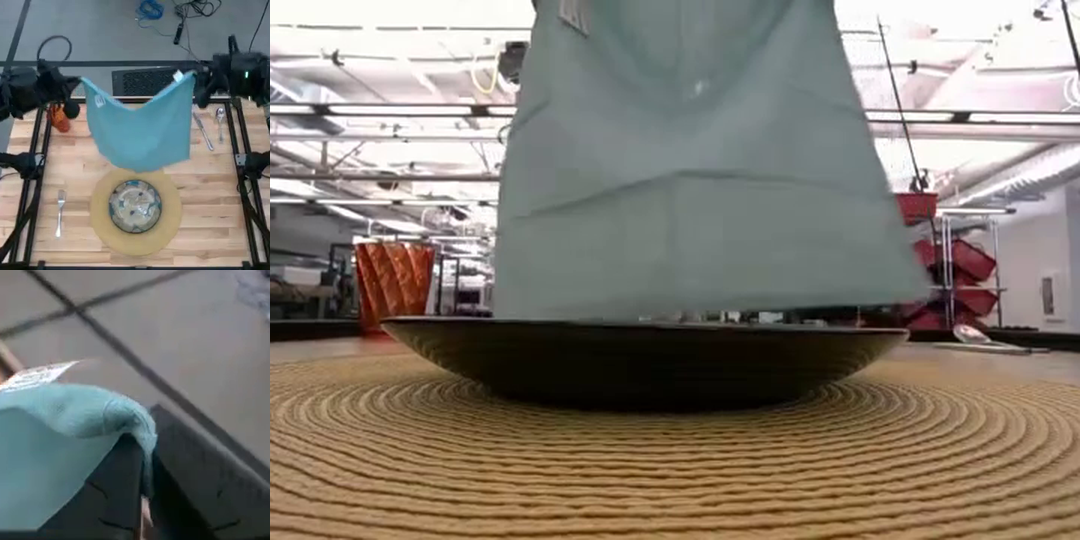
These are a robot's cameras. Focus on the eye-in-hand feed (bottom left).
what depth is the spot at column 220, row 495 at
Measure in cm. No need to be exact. I'd estimate 7 cm.
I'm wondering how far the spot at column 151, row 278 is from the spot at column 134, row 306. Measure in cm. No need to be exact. 39 cm
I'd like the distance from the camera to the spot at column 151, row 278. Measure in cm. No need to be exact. It's roughly 270 cm from the lens.
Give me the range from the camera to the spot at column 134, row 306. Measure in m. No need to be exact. It's about 2.44 m away.
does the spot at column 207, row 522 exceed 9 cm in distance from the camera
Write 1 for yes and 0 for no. 0
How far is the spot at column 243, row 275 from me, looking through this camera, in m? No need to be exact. It's roughly 2.96 m from the lens.
